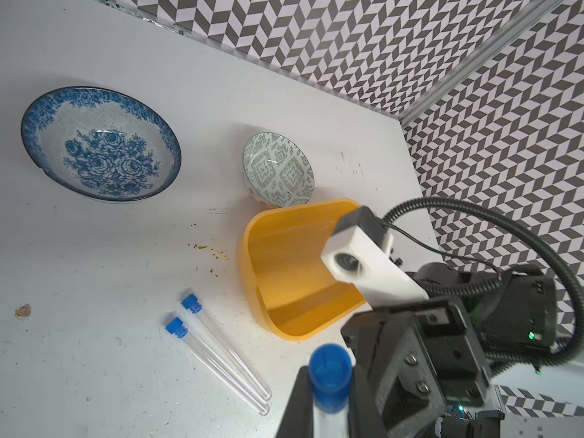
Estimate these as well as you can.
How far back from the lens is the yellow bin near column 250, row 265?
0.301 m.
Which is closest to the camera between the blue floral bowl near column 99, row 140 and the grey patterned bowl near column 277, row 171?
The blue floral bowl.
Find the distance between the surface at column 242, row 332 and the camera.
0.334 m.
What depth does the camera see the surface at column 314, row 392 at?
0.079 m.
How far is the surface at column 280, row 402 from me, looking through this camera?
0.328 m.
